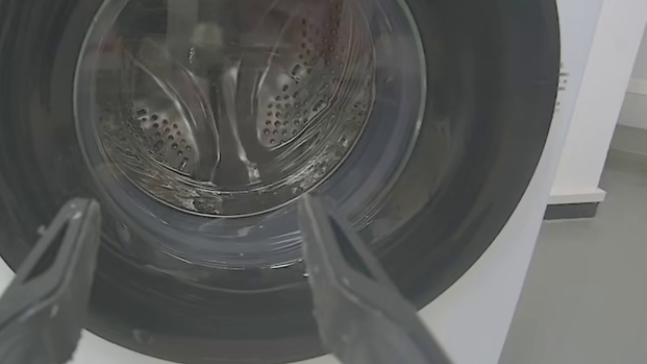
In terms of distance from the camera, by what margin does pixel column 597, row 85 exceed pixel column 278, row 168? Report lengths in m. Pixel column 597, row 85 is farther by 0.744 metres.
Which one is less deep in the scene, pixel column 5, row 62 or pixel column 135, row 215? Pixel column 5, row 62 is closest.
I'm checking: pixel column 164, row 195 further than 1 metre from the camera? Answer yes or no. no
